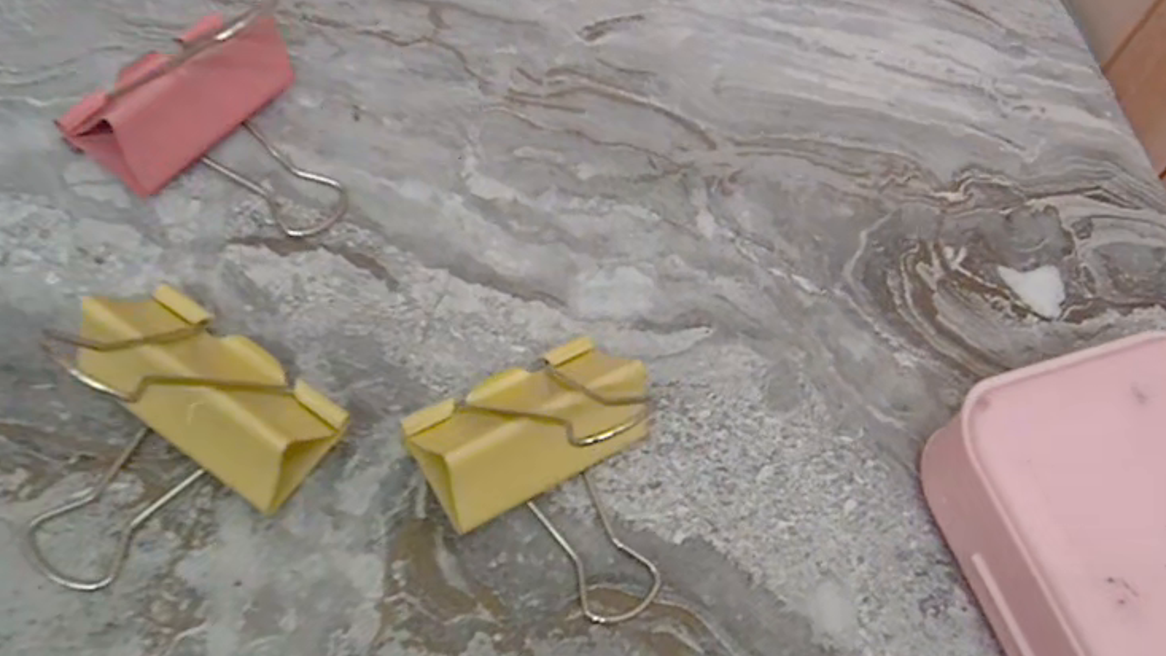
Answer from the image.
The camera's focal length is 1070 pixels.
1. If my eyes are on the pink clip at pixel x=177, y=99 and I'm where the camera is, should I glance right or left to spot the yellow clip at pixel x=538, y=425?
right
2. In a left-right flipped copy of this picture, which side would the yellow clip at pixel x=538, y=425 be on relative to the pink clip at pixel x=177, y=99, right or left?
left
